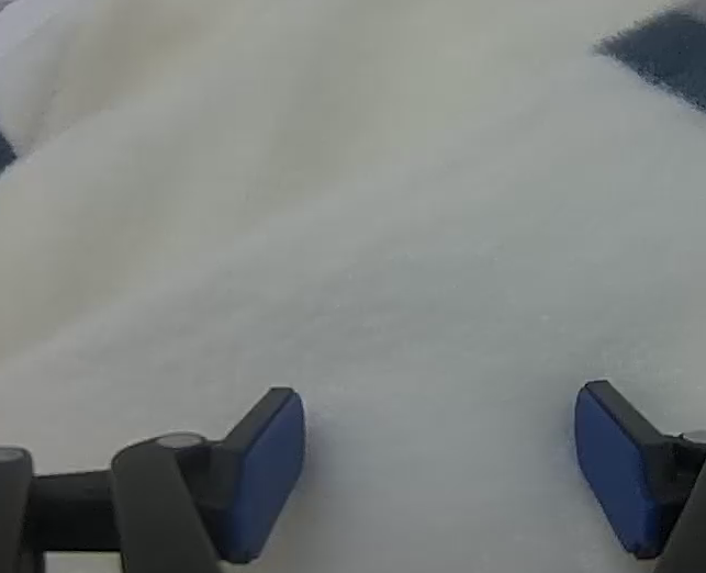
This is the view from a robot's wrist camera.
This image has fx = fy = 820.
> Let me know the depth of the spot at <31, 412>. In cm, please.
16.8 cm
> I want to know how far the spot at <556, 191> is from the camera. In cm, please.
18.8 cm
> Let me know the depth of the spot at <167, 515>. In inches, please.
3.2 in
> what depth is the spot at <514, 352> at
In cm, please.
16.2 cm
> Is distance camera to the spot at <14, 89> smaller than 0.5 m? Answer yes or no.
yes
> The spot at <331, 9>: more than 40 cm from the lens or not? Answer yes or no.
no
